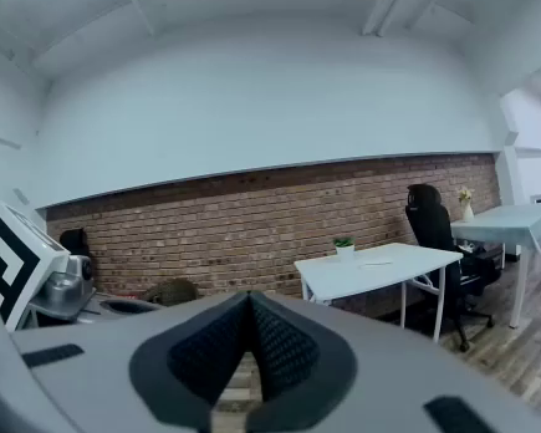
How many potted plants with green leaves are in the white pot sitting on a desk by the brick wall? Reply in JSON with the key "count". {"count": 1}
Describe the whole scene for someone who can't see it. This is a wide-angle view of a bright indoor room with a white upper wall above a band of brick. White tables and a black office chair stand on the right, with a small plant on one table and flowers on another. A black gripper fills the bottom center, and several silver and dark items are at the left.
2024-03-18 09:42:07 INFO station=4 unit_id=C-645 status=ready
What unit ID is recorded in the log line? C-645
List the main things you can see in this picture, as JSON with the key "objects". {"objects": ["white tables", "black office chair", "small green plant in a white pot", "flowers in a vase", "brick wall", "wood-look floor", "black and gray gripper"]}
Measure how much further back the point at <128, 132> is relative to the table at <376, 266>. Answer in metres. 0.3 m
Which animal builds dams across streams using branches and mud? The beaver
